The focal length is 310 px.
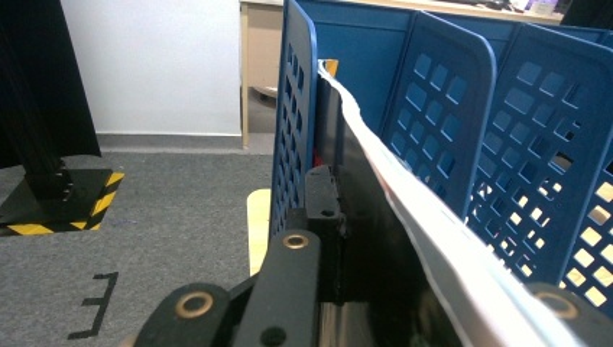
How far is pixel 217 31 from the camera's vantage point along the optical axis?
1.244 meters

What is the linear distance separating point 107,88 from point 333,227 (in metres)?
1.548

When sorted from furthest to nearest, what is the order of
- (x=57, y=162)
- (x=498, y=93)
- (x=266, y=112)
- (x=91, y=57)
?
1. (x=266, y=112)
2. (x=91, y=57)
3. (x=57, y=162)
4. (x=498, y=93)

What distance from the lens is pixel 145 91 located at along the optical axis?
135.4 cm

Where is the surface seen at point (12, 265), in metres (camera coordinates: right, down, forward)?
(-0.912, 0.284, 0.964)

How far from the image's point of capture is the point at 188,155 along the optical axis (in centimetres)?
150.6

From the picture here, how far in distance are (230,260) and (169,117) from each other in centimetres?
77.1

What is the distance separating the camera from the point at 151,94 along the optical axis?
4.485 feet

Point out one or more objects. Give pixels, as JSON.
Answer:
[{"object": "magazine", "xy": [434, 245]}]

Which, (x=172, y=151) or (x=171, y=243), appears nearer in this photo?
(x=171, y=243)

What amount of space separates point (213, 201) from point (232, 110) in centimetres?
45.5

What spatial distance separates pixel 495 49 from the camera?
22.6 cm

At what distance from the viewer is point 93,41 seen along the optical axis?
3.942 feet

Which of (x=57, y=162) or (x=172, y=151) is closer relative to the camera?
(x=57, y=162)

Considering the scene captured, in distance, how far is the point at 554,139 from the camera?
0.196 meters

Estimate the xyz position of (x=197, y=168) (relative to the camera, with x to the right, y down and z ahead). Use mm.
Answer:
(-504, -23, 1436)

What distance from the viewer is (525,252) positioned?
8.48 inches

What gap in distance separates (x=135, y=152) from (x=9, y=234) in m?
0.560
